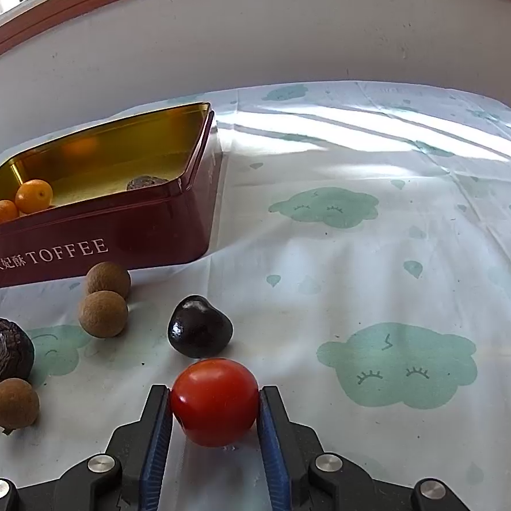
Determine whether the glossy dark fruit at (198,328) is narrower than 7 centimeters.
Yes.
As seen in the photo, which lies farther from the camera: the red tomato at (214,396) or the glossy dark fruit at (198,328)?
glossy dark fruit
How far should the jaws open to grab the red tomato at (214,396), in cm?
2.9
